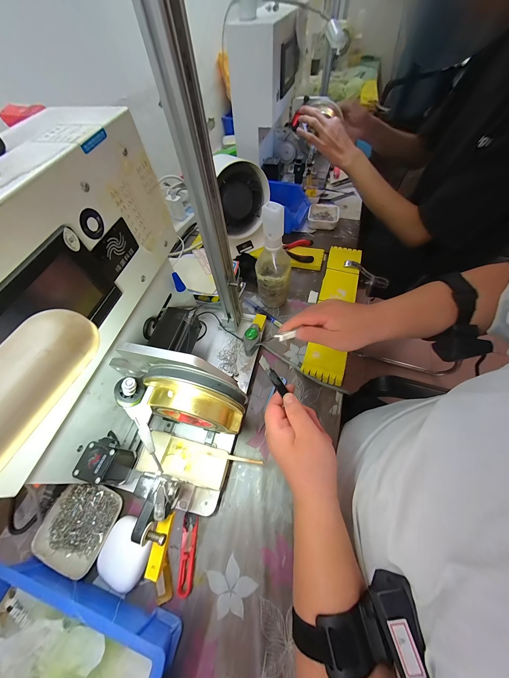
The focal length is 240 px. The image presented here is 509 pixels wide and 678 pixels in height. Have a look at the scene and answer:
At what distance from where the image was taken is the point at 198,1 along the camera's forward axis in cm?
98.9

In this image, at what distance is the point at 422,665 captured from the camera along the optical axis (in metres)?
0.183

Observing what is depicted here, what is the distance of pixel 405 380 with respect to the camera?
1.501ft

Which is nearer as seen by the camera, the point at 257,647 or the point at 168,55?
the point at 168,55

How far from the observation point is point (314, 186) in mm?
703

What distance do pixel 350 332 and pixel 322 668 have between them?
307mm

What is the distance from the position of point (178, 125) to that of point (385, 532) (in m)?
0.429

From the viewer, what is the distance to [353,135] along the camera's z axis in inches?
27.15

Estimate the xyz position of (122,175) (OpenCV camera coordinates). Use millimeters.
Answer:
(-138, -171, 245)

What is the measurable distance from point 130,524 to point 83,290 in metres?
0.314

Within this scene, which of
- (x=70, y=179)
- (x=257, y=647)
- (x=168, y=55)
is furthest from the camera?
(x=257, y=647)

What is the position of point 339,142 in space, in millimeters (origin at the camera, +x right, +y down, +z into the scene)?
(202, -464, 558)

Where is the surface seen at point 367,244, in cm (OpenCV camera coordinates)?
(35.4, -29.5, 74.1)

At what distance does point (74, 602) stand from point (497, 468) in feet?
1.445

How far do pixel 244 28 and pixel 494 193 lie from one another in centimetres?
57.1

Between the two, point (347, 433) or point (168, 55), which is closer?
point (168, 55)

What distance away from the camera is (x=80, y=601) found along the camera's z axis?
0.841 ft

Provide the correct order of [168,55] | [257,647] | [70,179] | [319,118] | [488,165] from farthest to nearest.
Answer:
[319,118]
[488,165]
[257,647]
[70,179]
[168,55]

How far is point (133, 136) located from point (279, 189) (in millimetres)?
480

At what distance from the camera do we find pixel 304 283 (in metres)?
0.557

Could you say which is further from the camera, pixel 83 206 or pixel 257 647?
pixel 257 647

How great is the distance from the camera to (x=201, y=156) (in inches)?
9.12

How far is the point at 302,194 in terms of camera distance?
2.099 ft
